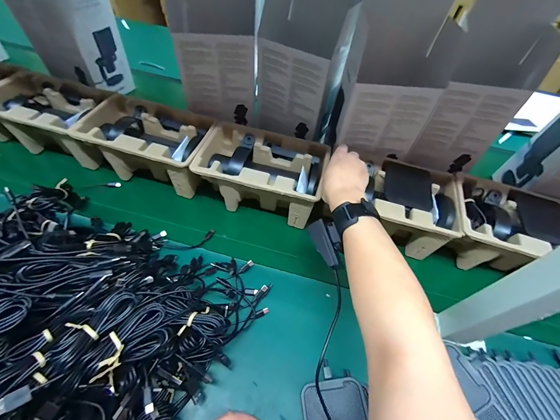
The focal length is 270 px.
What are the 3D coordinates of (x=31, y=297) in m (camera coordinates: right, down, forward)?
(-0.264, 0.093, 0.286)

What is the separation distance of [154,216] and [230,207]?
0.17 meters

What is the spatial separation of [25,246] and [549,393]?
26.14 inches

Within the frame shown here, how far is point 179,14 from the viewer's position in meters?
0.53

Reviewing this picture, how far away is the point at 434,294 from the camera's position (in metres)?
0.53

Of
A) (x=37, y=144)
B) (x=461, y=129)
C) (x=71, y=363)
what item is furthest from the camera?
(x=37, y=144)

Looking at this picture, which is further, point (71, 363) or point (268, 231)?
point (268, 231)

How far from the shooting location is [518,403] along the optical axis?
0.34 meters

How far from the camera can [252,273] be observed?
17.74 inches

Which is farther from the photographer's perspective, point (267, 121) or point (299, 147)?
point (267, 121)

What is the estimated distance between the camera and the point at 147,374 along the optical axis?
29.1cm

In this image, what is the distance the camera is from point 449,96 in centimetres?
47.4

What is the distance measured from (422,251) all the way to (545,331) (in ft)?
1.11

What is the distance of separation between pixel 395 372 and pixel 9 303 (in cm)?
37.7

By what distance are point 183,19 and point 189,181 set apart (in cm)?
33.3

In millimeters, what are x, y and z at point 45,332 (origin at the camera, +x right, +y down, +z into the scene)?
(-252, 132, 290)

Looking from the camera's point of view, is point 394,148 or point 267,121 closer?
point 394,148

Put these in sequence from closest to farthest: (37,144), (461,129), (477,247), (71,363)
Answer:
1. (71,363)
2. (477,247)
3. (461,129)
4. (37,144)

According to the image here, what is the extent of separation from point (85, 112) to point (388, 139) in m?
0.58

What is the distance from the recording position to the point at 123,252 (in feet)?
1.14

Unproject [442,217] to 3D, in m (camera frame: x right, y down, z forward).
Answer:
(0.274, 0.013, 0.454)

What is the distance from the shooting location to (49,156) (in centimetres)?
58.8

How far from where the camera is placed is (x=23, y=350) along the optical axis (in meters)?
0.27
